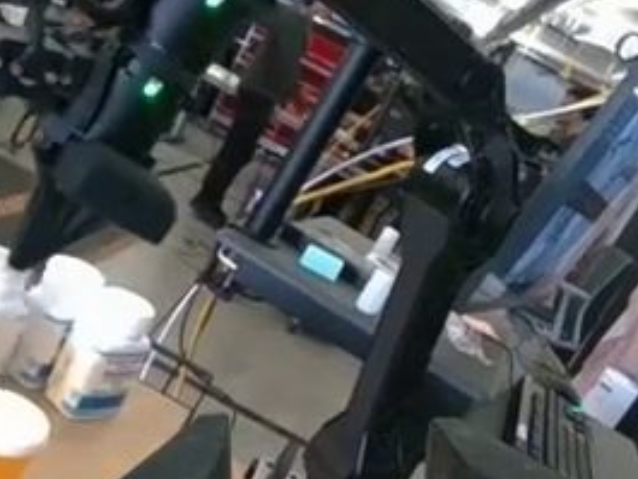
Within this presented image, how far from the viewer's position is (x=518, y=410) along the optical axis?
118.1 centimetres

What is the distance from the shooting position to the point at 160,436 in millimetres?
528

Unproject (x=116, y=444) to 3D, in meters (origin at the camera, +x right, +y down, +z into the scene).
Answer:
(-0.132, 0.133, 0.492)

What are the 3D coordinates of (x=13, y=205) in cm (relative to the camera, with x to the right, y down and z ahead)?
(-146.2, -16.1, 365.4)

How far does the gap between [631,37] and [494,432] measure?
4333mm

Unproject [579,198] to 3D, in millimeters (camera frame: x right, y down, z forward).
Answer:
(363, -55, 1136)

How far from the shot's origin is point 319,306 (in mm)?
1092

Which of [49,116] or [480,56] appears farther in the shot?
[480,56]

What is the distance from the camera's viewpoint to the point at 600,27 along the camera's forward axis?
4.922m

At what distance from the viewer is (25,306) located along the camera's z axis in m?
0.469

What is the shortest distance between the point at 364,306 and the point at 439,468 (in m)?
1.036

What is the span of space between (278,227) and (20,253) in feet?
2.464

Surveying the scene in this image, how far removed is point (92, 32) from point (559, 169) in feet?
2.429

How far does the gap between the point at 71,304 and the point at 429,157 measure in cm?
28.0

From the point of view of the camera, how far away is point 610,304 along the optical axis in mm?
4446

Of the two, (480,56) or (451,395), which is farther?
(451,395)

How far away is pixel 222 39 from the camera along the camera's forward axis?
17.47 inches

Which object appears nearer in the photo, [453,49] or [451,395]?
[453,49]

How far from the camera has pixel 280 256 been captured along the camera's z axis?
1.176 m

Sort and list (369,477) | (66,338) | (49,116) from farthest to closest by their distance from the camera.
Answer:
(369,477) > (66,338) > (49,116)

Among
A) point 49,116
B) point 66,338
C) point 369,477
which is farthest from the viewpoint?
point 369,477

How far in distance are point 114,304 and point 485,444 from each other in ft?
1.444

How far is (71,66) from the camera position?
0.418 meters
